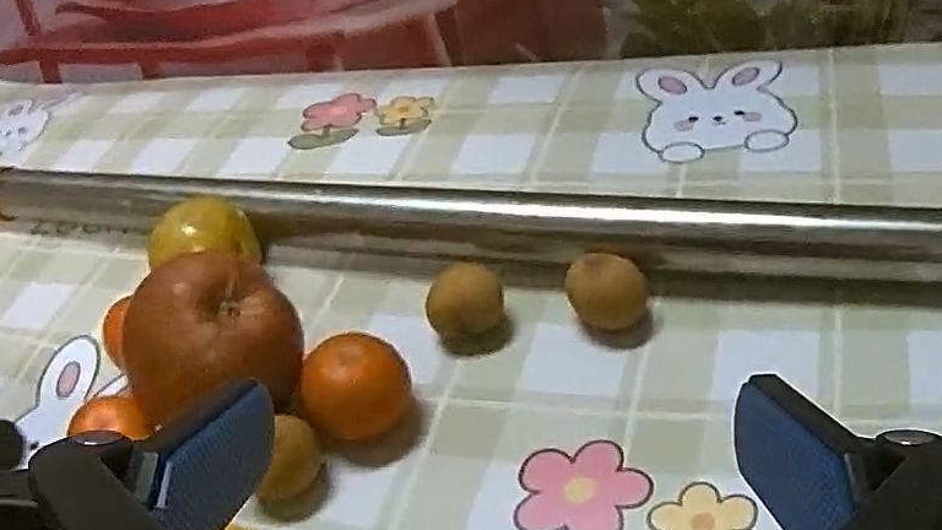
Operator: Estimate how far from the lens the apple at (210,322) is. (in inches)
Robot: 11.7
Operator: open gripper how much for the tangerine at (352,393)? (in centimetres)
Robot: 3.8
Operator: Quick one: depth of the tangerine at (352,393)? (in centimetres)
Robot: 30.0
